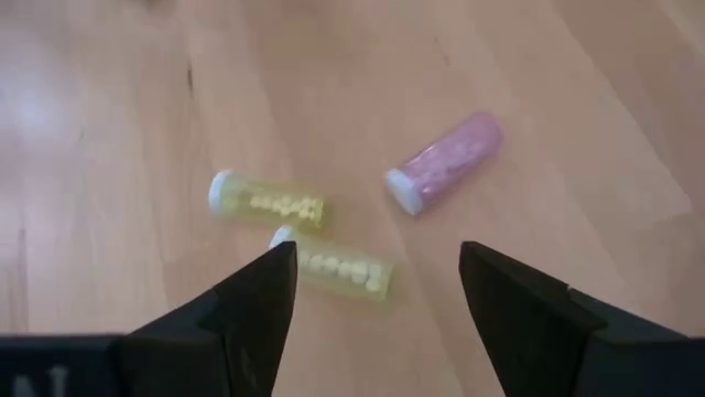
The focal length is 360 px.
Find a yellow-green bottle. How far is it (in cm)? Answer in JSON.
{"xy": [248, 199], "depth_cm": 20.8}
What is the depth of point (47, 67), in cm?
27.8
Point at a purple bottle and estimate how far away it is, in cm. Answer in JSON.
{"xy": [426, 175], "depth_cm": 18.3}
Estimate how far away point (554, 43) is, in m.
0.212
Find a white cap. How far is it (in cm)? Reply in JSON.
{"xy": [400, 183], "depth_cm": 18.4}
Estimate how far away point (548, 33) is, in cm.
21.5
